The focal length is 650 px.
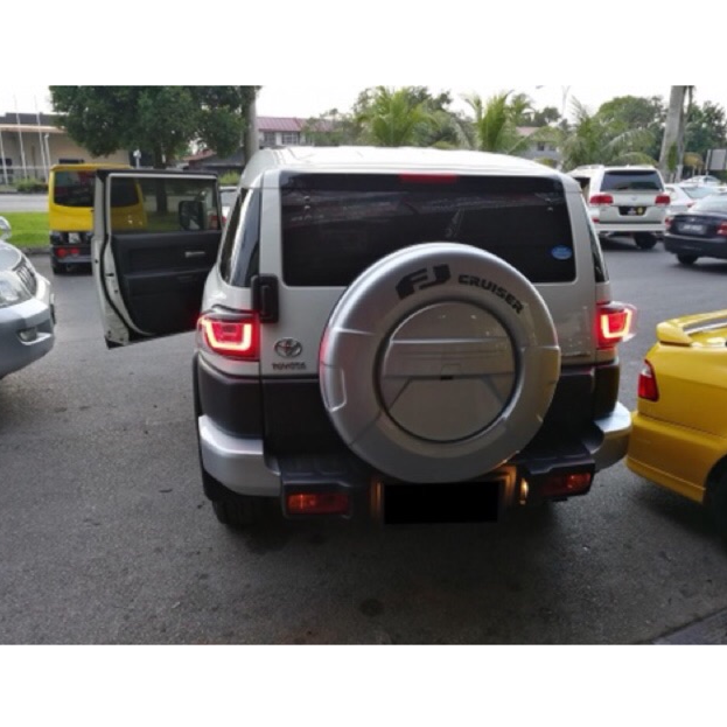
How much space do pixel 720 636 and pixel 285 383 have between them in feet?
6.37

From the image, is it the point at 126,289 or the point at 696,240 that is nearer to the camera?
the point at 126,289

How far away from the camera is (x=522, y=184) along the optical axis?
2.59 meters

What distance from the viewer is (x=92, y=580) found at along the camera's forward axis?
9.28 feet

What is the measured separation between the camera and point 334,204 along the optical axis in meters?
2.47

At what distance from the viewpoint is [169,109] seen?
13024 millimetres

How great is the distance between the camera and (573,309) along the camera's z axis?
2600mm

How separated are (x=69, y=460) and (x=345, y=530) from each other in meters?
1.92

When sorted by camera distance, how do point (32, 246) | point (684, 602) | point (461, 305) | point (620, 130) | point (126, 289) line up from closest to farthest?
point (461, 305) → point (684, 602) → point (126, 289) → point (32, 246) → point (620, 130)

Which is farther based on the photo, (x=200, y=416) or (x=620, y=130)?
(x=620, y=130)

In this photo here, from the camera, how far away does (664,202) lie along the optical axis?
13.5 m

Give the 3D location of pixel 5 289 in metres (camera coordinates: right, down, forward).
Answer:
(-2.49, -0.51, 4.52)

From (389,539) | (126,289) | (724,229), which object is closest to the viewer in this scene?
(389,539)

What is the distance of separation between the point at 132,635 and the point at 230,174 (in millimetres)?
26439

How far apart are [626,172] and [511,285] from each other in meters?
12.7

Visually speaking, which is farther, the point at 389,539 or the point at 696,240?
the point at 696,240

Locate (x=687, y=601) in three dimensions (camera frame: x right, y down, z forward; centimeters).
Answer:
(136, 100, 271)

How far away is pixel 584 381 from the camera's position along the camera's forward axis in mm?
2675

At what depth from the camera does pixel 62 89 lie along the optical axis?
532 inches

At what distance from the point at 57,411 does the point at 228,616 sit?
295cm

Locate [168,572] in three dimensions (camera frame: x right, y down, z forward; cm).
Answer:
(-87, 93, 290)

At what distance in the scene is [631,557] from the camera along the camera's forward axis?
3.05 metres

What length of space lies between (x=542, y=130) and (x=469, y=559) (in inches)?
761
